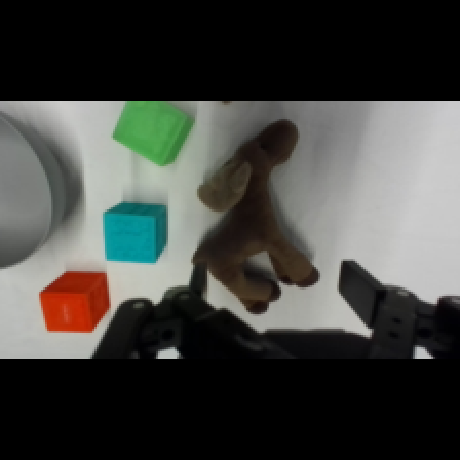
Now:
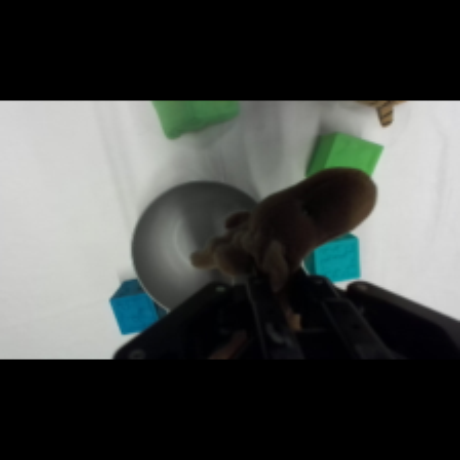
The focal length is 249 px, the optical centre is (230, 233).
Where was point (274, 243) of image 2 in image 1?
moved
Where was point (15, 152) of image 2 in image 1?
out of view
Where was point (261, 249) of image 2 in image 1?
moved
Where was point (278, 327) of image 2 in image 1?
on the gripper
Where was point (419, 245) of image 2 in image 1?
hidden
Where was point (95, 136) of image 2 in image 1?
out of view
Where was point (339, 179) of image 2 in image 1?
moved
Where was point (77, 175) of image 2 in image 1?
out of view
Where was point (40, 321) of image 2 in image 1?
out of view
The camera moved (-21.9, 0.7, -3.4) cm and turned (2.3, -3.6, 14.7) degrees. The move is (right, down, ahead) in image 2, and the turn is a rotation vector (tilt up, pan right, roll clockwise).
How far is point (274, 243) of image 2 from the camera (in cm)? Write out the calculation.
In image 1: it moved, so can't triangulate
Depth ≈ 12.8 cm
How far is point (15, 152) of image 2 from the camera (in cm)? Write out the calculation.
In image 1: out of view, so can't triangulate
Depth ≈ 31.9 cm
